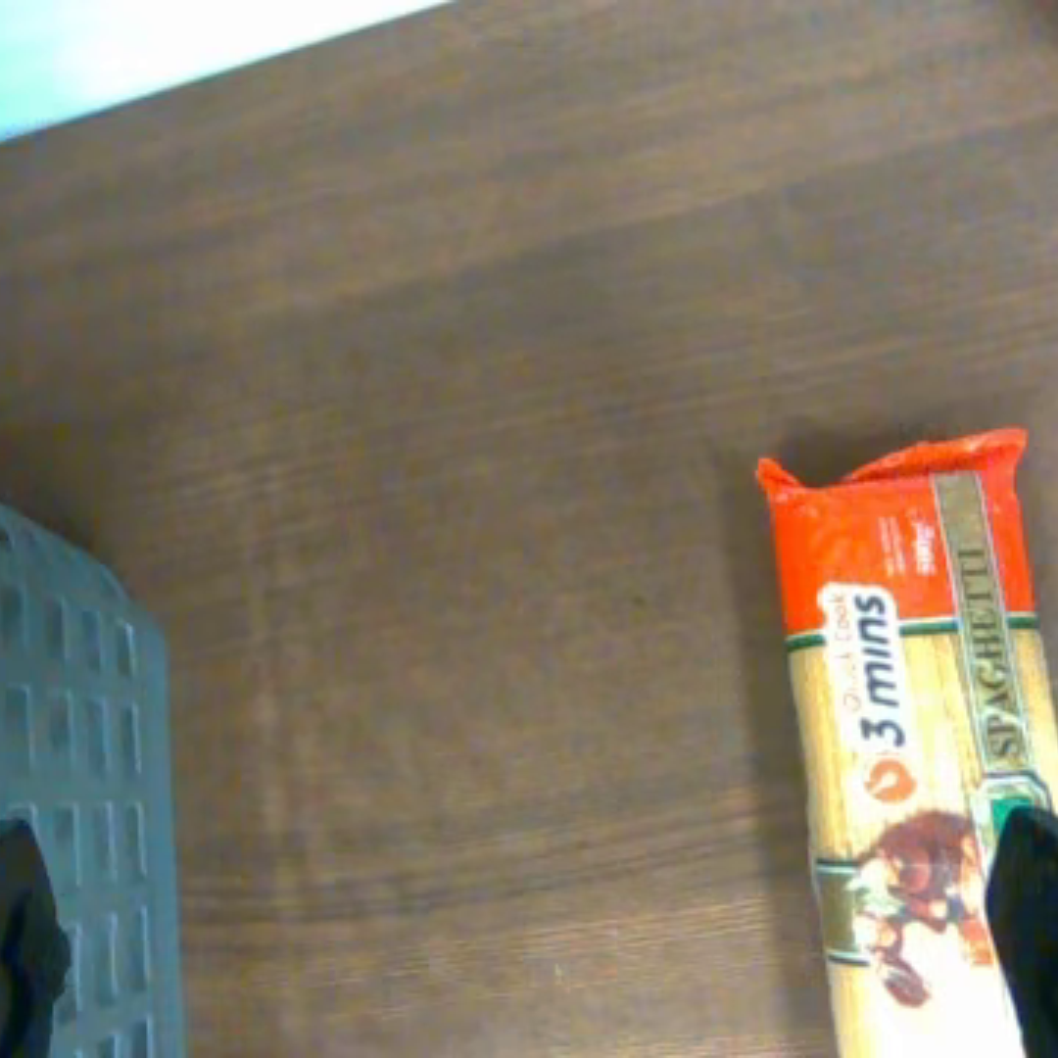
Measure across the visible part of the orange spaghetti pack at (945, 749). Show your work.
True size ~ 8.0 cm
Edge pixels: (807, 767), (1055, 736)
Apparent size = sqrt((1055 - 807)**2 + (767 - 736)**2) = 250 px
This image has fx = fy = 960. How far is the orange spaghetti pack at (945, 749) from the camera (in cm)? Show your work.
Depth = focal length * true size / apparent size = 960 * 8.0 / 250 = 30.7 cm
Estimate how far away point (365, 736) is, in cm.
38.7
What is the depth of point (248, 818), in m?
0.388
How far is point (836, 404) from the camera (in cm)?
38.3
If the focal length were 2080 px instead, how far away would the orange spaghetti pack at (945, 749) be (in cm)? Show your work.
Depth = focal length * true size / apparent size = 2080 * 8.0 / 250 = 66.6 cm
